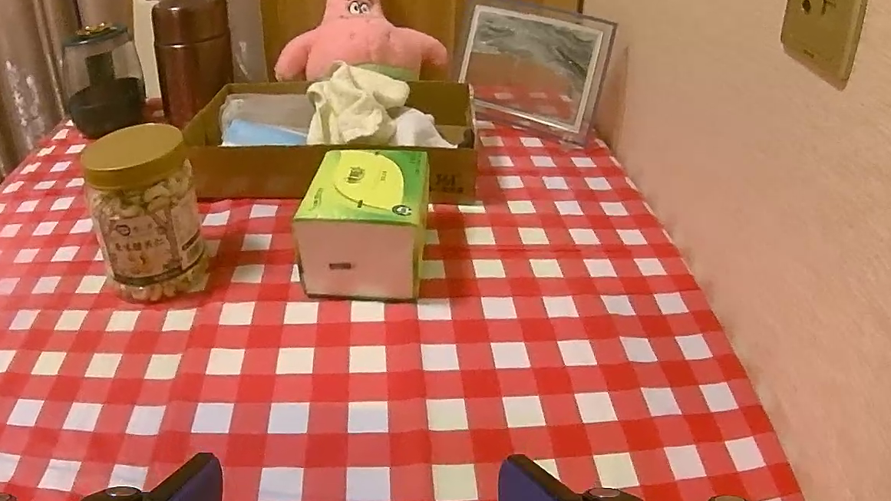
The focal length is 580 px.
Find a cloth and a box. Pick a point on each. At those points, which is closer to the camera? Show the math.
Cloth: at (355, 107), depth ≈ 56.9 cm
Box: at (332, 173), depth ≈ 47.8 cm
Comparison: 47.8 < 56.9
Answer: box
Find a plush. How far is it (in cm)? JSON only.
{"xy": [359, 27], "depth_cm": 69.0}
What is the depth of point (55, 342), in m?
0.456
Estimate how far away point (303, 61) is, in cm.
72.2
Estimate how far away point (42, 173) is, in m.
0.699
